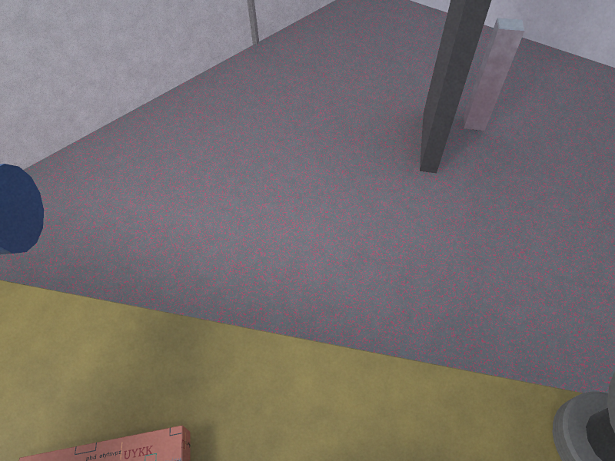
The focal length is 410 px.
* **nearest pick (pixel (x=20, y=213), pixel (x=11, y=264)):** Pixel (x=20, y=213)
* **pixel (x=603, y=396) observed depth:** 20 in
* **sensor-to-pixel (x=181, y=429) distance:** 19 in
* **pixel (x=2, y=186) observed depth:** 17 in
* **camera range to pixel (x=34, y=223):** 18 in
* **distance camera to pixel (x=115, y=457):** 19 in
